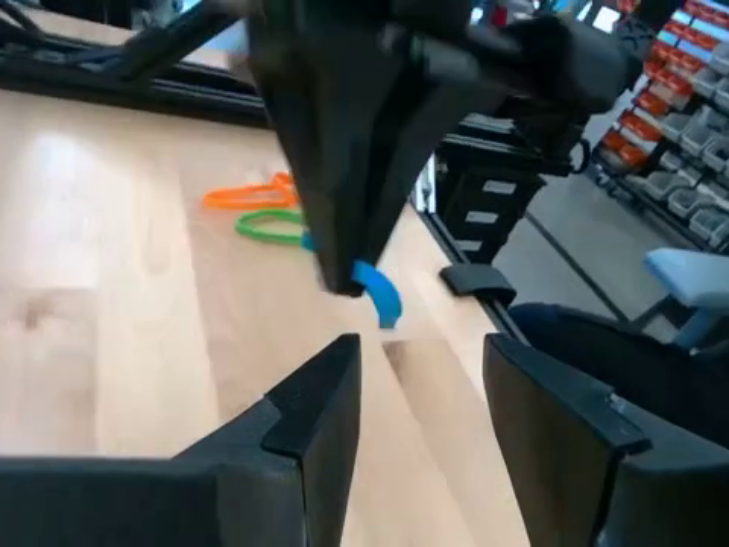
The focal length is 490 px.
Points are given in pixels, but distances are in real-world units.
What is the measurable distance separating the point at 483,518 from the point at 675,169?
3373mm

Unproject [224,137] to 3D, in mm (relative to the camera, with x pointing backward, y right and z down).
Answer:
(-399, -113, -109)

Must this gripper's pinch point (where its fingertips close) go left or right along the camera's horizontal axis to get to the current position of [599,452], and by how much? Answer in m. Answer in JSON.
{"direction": "right", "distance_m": 0.016}

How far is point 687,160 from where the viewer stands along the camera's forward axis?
287.6 centimetres

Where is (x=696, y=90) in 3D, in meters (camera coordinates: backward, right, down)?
(-2.863, 1.981, -1.093)

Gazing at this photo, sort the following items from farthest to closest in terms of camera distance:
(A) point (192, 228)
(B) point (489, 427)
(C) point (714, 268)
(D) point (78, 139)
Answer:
(C) point (714, 268), (D) point (78, 139), (A) point (192, 228), (B) point (489, 427)

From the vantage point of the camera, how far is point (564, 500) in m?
0.07

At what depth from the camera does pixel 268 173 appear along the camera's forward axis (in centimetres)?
37.8

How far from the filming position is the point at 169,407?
20.8 cm

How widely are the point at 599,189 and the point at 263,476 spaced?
3650mm

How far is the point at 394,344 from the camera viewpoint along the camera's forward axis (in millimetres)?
282

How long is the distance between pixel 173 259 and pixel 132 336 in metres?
0.06

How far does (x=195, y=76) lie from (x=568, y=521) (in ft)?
1.48

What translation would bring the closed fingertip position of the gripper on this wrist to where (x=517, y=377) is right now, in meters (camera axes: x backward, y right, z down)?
(0.024, 0.014, -0.002)

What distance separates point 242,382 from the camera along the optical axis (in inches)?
9.05

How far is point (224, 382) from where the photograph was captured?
226 mm

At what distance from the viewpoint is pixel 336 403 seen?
75 mm

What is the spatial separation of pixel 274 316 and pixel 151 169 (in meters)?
0.15

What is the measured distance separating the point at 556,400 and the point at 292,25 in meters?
0.10

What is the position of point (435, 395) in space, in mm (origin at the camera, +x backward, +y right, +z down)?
(-262, 38, 65)

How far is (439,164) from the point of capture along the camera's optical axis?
1.741ft

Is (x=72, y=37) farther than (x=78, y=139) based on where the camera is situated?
Yes

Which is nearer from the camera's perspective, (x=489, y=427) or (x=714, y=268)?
(x=489, y=427)

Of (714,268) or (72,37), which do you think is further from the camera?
(714,268)

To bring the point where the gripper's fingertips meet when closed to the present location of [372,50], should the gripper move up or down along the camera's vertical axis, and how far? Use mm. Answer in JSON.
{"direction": "up", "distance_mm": 79}

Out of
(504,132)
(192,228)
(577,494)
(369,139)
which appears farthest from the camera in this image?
(504,132)

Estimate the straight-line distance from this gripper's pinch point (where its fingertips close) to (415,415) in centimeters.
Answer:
14.8
